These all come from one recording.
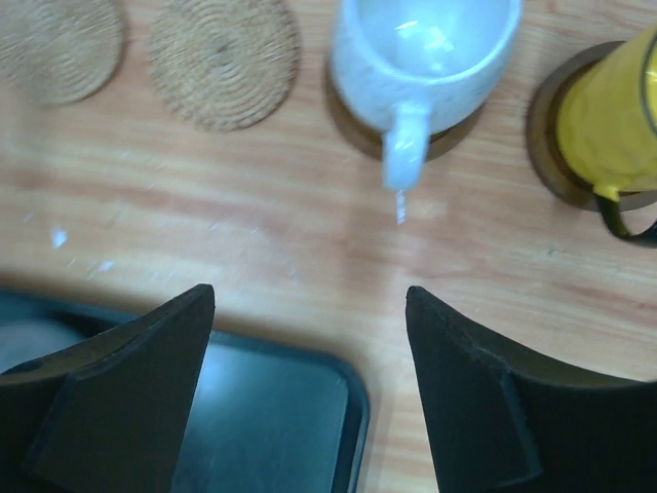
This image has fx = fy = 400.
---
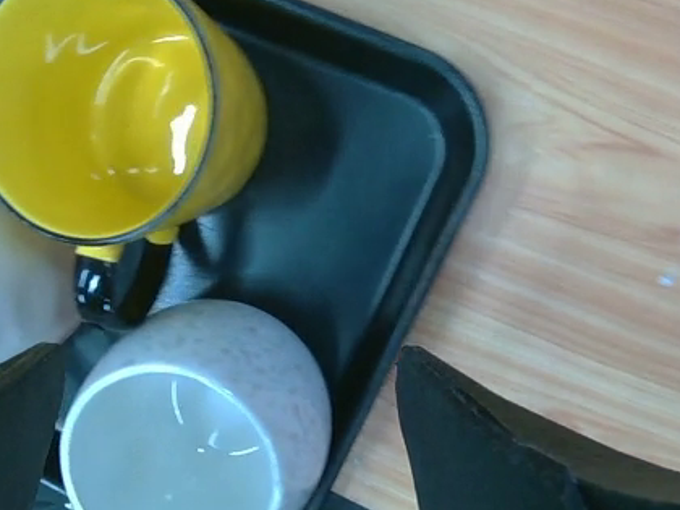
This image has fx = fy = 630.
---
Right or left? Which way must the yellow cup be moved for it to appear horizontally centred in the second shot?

right

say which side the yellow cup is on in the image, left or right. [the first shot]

right

